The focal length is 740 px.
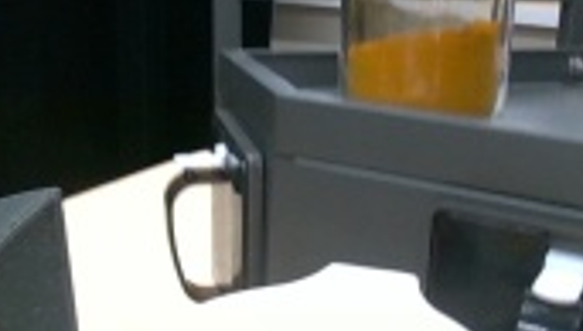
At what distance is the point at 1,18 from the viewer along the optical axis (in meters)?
1.48

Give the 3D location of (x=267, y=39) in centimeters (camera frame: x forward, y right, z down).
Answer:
(159.2, -4.7, -26.8)

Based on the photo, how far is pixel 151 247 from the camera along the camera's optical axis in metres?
0.45

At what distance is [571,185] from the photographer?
0.20 metres

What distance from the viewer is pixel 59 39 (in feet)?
5.24

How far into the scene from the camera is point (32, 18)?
1.53m

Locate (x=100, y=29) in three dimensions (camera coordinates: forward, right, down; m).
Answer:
(1.678, -0.418, -0.302)

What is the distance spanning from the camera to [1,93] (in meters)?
1.51

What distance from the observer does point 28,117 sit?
157.4 cm

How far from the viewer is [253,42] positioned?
5.150 ft

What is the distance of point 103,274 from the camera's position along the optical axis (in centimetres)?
41.2

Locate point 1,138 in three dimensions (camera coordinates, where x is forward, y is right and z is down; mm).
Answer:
(1534, -577, -55)
